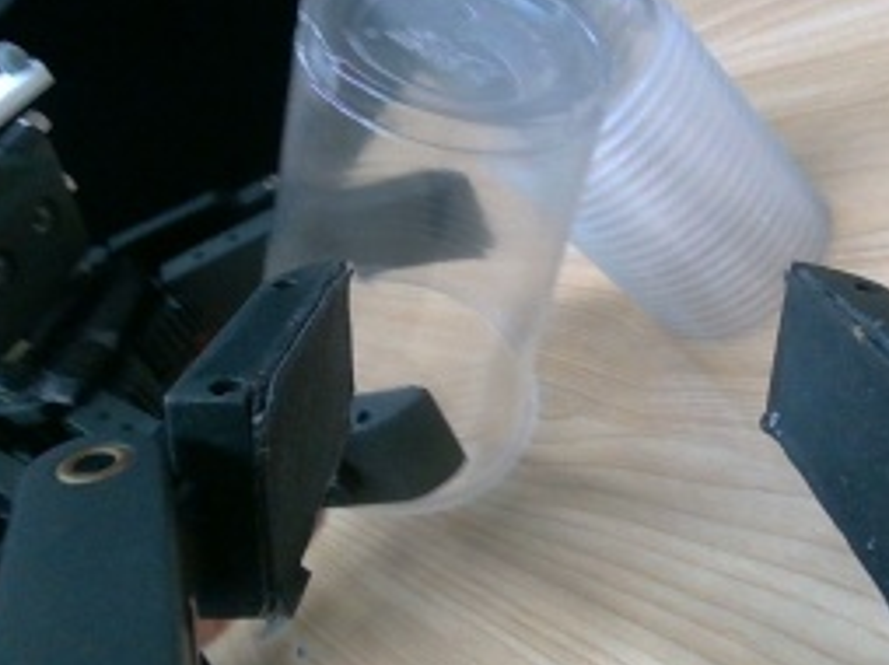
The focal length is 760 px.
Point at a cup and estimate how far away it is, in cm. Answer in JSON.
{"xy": [449, 64], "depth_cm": 11.8}
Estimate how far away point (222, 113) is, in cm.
113.8
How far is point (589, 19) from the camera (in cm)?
19.3
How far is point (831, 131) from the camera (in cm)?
27.6
